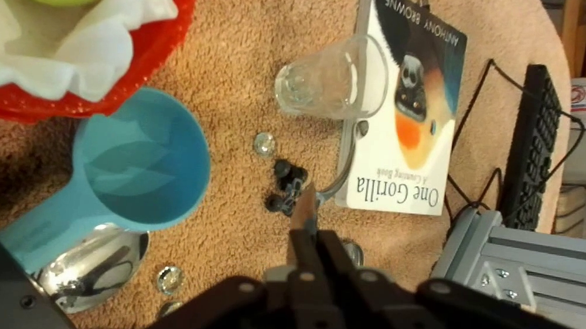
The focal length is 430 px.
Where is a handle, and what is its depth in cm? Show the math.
Position in the image: (48, 230)
Edges: (38, 205), (68, 249)
Apparent span = √((68 - 38)² + (249 - 205)²) = 53 px
Actual span ≈ 2.3 cm
Depth = focal length × actual span / apparent span = 430 × 2.3 / 53 = 18.7 cm
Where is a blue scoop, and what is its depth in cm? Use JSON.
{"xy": [136, 186], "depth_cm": 23.8}
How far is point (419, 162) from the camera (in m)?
0.408
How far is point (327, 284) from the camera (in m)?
0.125
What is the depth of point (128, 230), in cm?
21.1
